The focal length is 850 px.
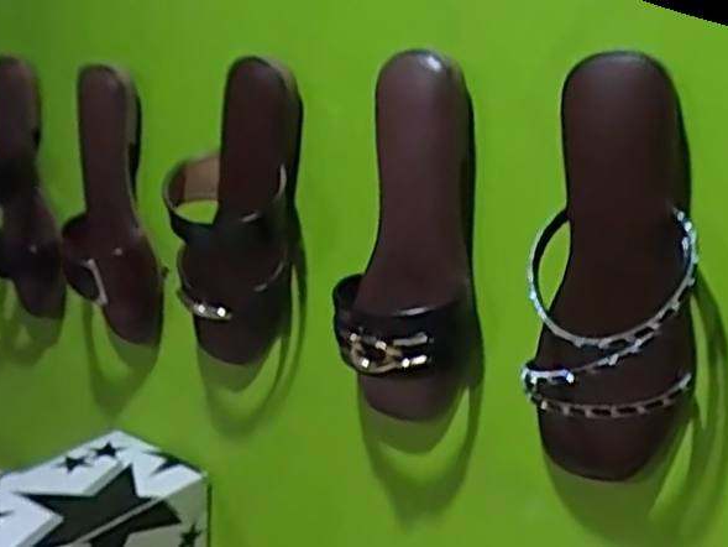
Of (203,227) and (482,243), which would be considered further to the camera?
(203,227)

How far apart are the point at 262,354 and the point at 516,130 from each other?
0.920ft

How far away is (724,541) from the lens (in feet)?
1.623

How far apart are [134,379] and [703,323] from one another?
551mm

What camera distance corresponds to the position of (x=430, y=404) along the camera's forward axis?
58.7 cm

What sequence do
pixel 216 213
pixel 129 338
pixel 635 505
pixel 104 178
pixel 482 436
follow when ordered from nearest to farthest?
pixel 635 505
pixel 482 436
pixel 216 213
pixel 104 178
pixel 129 338

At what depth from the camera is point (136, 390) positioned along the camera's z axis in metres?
0.813

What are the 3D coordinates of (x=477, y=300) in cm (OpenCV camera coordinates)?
(7.5, 1.7, 55.5)

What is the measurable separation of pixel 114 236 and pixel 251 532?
0.289 metres

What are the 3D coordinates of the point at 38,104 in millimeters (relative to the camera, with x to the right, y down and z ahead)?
(-300, -156, 788)

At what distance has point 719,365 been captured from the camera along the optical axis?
0.477 m

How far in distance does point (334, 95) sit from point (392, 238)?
103 millimetres

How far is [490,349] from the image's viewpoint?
0.559m

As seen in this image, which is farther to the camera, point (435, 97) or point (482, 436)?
point (482, 436)

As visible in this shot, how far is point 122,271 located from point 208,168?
13.6 cm

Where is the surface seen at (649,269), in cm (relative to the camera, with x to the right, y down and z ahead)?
(16.1, -0.2, 47.6)

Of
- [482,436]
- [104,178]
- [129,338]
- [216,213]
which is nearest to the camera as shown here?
[482,436]

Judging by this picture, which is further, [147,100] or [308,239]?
[147,100]

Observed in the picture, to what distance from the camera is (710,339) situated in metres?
0.478

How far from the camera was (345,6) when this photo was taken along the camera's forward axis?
537 mm

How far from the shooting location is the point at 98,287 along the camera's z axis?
0.716 meters

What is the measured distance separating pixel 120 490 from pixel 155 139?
0.976 feet

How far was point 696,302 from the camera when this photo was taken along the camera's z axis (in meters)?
0.477
